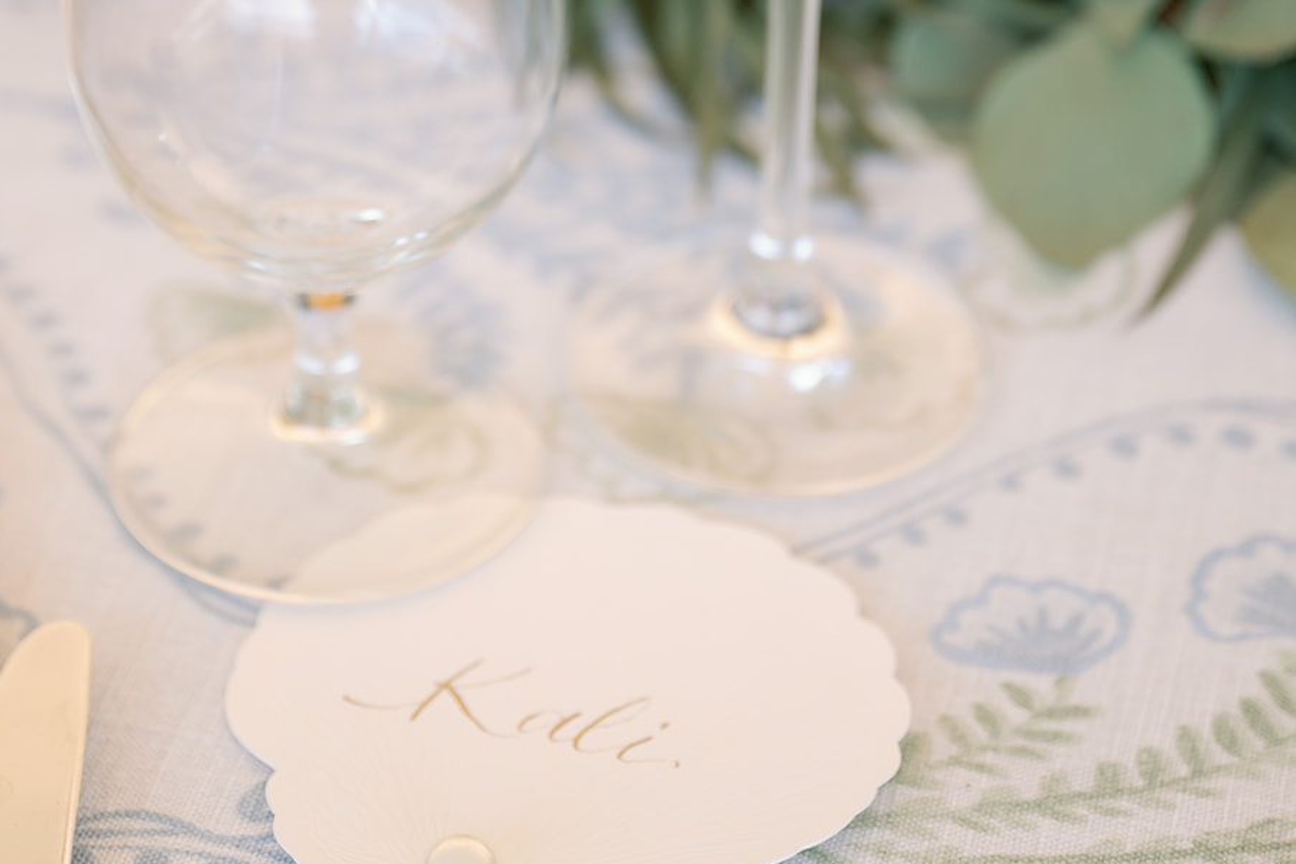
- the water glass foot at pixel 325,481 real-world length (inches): 2.8
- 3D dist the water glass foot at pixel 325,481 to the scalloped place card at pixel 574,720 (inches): 2.7
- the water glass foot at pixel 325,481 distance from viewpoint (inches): 21.2
